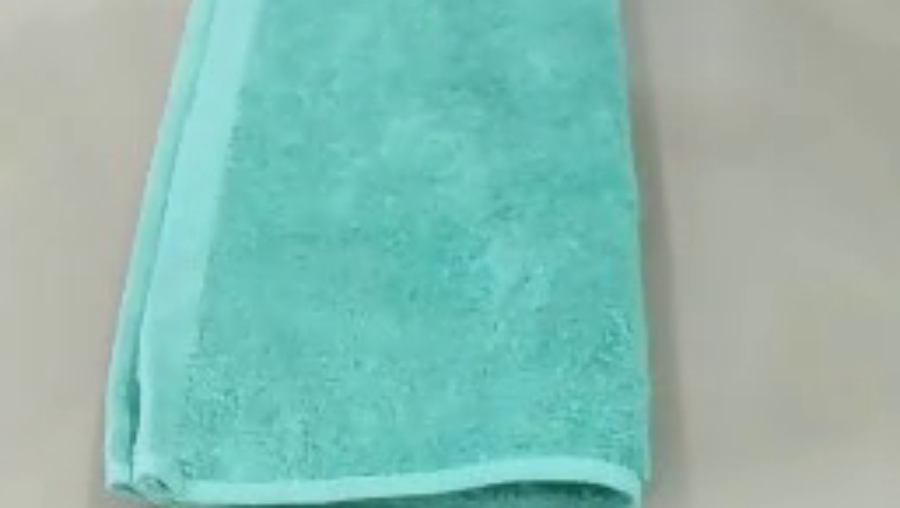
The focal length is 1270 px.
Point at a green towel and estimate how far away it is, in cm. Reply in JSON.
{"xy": [383, 299], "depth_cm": 41.7}
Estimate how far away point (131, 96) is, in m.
0.481
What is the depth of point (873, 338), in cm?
42.8
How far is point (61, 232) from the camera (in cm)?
44.1
